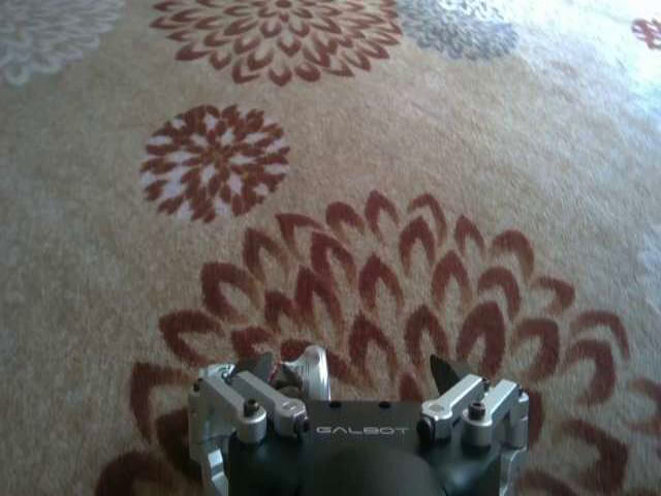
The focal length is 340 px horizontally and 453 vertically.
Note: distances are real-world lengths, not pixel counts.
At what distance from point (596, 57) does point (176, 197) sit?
3.018 feet

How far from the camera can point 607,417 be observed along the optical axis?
1.082ft

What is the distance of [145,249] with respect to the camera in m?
0.390

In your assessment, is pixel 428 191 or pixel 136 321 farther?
pixel 428 191

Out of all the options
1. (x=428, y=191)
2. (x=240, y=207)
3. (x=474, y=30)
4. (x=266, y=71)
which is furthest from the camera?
(x=474, y=30)

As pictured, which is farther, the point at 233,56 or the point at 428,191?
the point at 233,56

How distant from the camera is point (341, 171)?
490mm

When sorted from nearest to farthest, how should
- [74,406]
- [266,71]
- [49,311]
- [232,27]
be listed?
[74,406] < [49,311] < [266,71] < [232,27]

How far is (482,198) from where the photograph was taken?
48.3 centimetres

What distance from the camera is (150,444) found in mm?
284

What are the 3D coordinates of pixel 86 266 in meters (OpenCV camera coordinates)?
(-0.279, 0.013, 0.373)

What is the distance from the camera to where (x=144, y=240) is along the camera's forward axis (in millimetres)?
397

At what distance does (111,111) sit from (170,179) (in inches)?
6.90

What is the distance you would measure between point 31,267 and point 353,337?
358mm

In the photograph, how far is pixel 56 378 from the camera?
1.004ft

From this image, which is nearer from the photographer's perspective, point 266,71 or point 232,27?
point 266,71

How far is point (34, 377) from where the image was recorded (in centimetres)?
30.5

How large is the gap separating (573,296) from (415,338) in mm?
210

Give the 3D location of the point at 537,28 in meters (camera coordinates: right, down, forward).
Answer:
(0.507, -0.418, 0.838)

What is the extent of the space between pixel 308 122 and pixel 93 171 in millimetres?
309

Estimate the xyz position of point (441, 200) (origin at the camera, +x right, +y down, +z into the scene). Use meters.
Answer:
(0.150, -0.053, 0.474)

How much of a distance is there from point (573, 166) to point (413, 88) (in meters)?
0.285

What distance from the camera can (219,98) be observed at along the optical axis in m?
0.565
